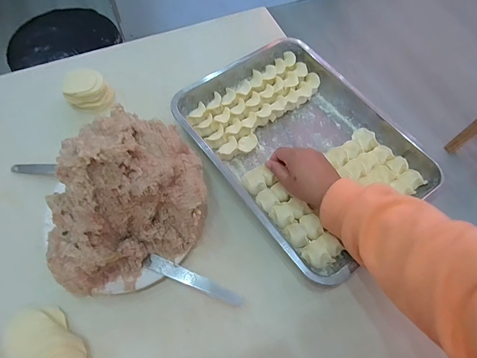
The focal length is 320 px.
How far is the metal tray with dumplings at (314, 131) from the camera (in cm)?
54.4
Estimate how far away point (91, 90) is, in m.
0.550
